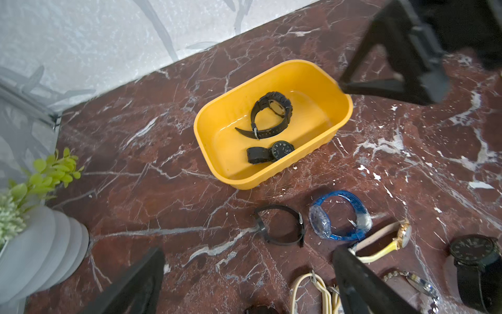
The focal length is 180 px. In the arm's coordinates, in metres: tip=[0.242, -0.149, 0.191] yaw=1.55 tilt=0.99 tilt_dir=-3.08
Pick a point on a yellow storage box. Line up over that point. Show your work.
Yellow storage box: at (226, 147)
Spot straight below the gripper: (265, 260)
Offset right in the image: about -0.069 m
Offset up in the image: about 0.182 m
Image right, in the arm's axes = (cos(yaw), sin(yaw)) = (cos(1.55), sin(1.55)) = (0.021, 1.000)
Image up, in the arm's axes = (-sin(yaw), cos(yaw)) = (-1.000, 0.021)
Move = offset right * image right + offset up * image up = -0.069 * (0.021, 1.000) + 0.182 * (-1.000, 0.021) = (-0.183, -0.065) m
Goal = tip + move = (0.242, -0.149) + (-0.183, -0.065) = (0.059, -0.214) m
Distance to move = sqrt((-0.183)^2 + (-0.065)^2) = 0.194 m
Already lined up (within 0.02 m)? 0.194 >= 0.02, so no
